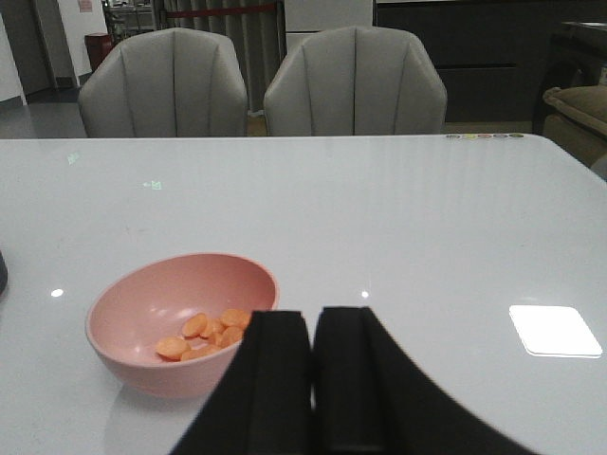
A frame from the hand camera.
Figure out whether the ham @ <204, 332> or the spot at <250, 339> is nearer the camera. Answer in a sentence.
Depth-wise, of the spot at <250, 339> and the ham @ <204, 332>, the nearer is the spot at <250, 339>.
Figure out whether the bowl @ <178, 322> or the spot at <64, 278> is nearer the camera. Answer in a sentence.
Depth-wise, of the spot at <64, 278> and the bowl @ <178, 322>, the nearer is the bowl @ <178, 322>.
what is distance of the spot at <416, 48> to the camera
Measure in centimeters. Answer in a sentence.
Along the camera's viewing axis, the spot at <416, 48> is 120.1 centimeters out.
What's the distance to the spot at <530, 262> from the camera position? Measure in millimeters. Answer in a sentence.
In this image, the depth of the spot at <530, 262> is roughly 474 millimeters.
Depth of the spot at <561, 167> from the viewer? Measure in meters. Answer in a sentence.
Relative to the camera, the spot at <561, 167> sits at a depth of 0.706 meters.
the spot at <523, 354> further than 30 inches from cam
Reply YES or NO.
NO
